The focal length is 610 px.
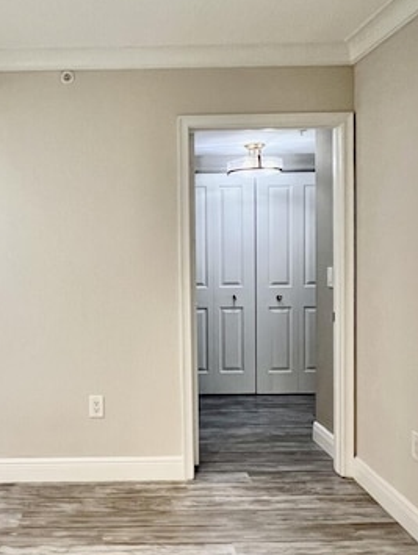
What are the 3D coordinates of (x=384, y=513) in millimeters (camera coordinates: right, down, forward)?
(846, 1183, 3284)

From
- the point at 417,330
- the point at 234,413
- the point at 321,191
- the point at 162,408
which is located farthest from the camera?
the point at 234,413

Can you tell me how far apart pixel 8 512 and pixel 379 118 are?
9.19 feet

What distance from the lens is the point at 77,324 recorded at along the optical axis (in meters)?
3.45

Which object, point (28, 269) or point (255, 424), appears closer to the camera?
point (28, 269)

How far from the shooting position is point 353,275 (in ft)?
12.0

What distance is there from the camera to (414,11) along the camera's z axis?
2884mm

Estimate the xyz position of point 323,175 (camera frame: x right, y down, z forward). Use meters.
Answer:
(0.72, -0.67, 4.19)

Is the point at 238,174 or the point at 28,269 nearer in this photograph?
the point at 28,269

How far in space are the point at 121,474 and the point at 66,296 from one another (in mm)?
1078

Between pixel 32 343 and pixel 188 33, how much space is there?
6.20 feet

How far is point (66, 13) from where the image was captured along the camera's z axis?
2.76 metres

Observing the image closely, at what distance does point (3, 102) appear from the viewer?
10.8 feet

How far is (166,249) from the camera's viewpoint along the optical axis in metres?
3.51

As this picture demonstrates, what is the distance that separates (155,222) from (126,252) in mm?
240

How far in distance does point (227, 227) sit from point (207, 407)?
1698 millimetres

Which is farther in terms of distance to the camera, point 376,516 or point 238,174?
point 238,174

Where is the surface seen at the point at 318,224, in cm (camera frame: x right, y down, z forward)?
(70, -36, 430)

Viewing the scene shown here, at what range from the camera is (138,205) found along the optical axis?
3.47 m

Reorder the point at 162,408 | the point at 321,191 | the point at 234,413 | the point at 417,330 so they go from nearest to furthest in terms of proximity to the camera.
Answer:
the point at 417,330, the point at 162,408, the point at 321,191, the point at 234,413

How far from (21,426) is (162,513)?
95cm

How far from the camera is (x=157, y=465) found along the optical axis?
3.55 m

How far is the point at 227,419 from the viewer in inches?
199
